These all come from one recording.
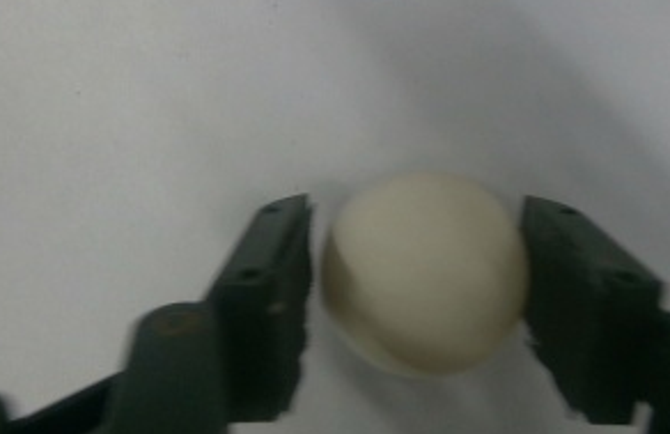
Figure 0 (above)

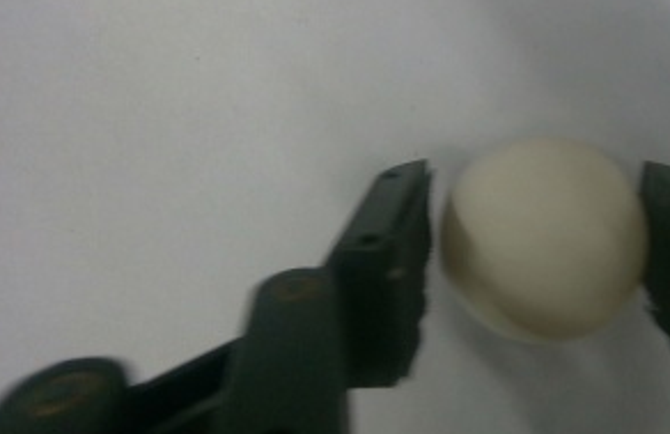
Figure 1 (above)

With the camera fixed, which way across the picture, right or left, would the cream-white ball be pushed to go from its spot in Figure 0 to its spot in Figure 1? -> right
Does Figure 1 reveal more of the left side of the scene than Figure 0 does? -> yes
